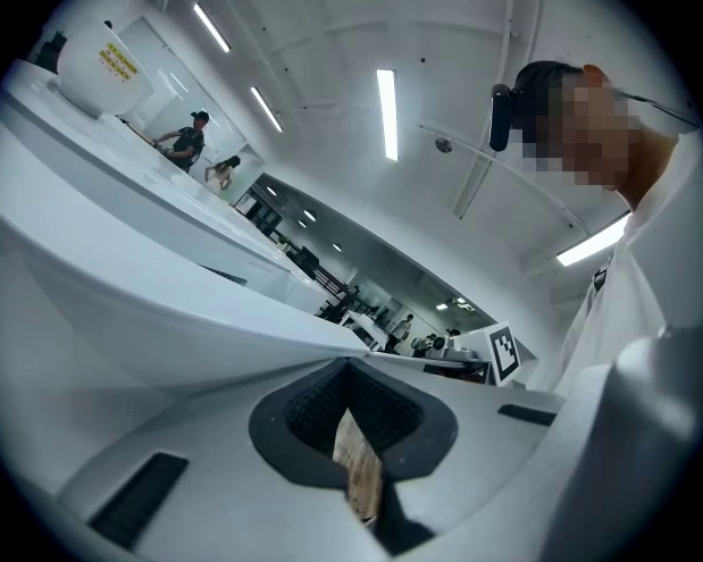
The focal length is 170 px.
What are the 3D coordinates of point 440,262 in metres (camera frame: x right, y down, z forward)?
(1.625, -0.327, 2.945)

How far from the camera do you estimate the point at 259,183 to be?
14.908ft

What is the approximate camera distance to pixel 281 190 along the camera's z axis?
4.525 m

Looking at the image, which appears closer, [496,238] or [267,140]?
[496,238]

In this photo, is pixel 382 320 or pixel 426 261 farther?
pixel 382 320

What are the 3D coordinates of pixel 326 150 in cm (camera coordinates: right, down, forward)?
(-59.7, -318.4, 353.0)

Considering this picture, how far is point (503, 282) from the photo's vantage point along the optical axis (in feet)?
8.479

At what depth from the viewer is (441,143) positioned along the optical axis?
4.625 feet

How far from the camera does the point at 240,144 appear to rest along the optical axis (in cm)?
336.7

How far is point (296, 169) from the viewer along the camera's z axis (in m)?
3.804

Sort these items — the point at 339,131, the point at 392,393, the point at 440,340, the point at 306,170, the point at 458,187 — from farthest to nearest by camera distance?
the point at 306,170 > the point at 339,131 > the point at 458,187 > the point at 440,340 > the point at 392,393

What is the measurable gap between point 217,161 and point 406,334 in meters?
6.718

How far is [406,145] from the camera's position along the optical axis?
2370 mm

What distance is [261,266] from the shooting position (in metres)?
0.173

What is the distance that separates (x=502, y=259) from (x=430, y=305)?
2.089 meters

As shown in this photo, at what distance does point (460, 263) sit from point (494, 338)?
3286 mm

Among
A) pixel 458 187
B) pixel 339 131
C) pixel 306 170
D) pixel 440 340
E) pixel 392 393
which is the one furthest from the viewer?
pixel 306 170

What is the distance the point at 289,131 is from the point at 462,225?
4.980m

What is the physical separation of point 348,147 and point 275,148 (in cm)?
251.9

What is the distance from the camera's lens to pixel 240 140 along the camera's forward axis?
3.291 meters

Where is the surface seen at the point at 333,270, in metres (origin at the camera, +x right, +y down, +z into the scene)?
(-0.493, -0.278, 4.613)

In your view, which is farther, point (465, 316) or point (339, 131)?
point (465, 316)

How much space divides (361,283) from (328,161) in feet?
10.332
